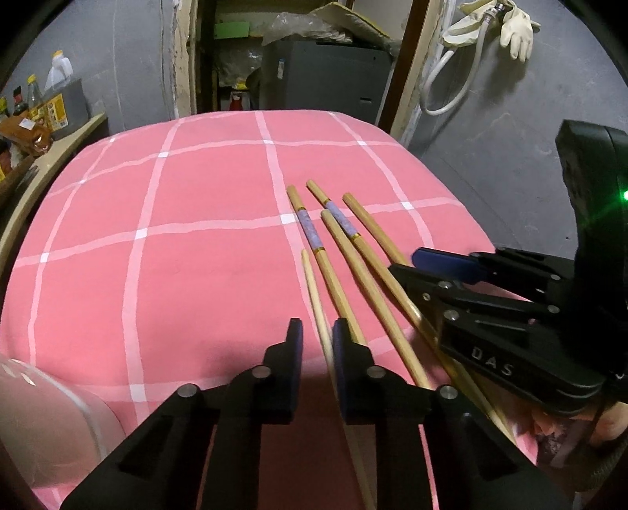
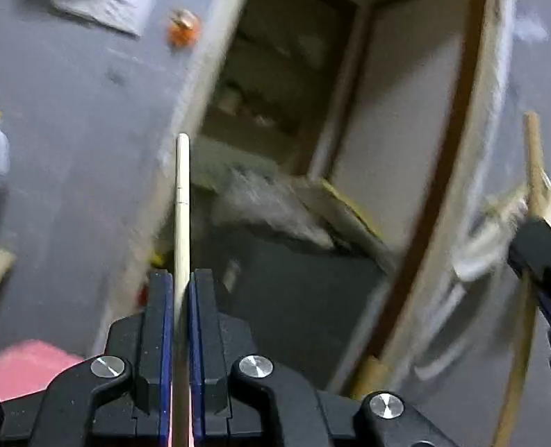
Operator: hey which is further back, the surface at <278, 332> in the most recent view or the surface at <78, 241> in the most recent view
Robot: surface at <278, 332> in the most recent view
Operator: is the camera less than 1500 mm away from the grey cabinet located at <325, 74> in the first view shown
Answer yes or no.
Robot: Yes.
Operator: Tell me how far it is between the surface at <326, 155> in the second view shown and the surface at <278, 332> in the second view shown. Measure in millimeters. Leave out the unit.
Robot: 1074
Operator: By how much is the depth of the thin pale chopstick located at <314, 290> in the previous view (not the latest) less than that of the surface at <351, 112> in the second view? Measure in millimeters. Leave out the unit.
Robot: 1908
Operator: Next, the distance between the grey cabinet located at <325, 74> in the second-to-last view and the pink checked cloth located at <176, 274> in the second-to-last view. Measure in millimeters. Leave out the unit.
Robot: 1044
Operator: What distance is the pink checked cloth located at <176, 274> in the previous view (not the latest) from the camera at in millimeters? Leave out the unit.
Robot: 125
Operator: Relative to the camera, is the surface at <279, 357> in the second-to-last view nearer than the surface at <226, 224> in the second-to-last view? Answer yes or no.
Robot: Yes.
